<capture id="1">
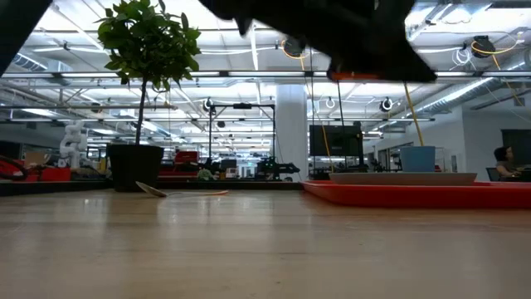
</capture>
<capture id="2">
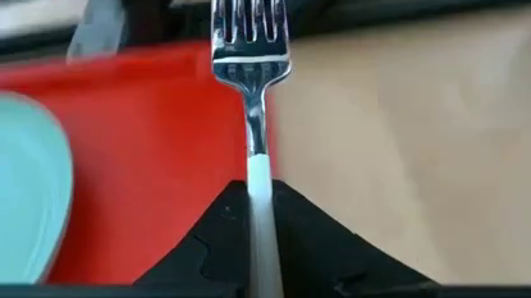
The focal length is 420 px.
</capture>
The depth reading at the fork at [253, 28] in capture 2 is 13 centimetres.
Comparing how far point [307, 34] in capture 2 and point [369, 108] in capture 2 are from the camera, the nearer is point [369, 108] in capture 2.
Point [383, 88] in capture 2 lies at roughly 32 centimetres from the camera.
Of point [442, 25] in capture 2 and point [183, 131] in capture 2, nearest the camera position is point [183, 131] in capture 2.
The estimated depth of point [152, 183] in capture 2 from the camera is 28 centimetres.
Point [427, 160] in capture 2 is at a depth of 28 centimetres.
